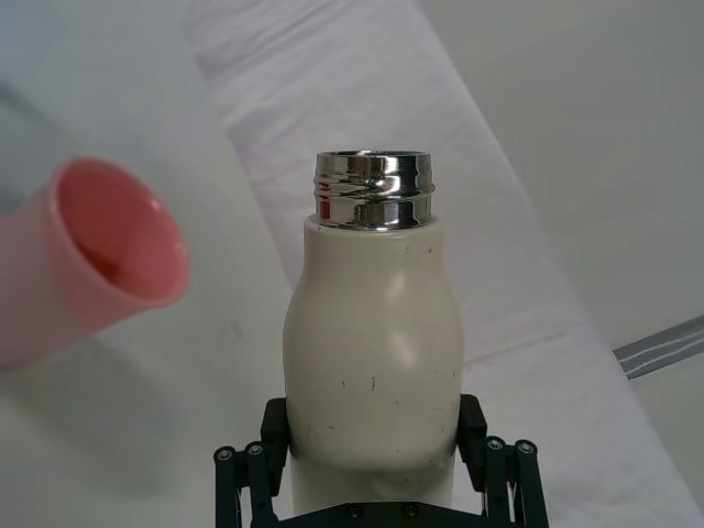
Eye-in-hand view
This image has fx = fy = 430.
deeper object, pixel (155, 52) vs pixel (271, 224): Pixel (271, 224)
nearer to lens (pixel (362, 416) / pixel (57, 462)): Pixel (362, 416)
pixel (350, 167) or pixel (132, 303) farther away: Pixel (132, 303)
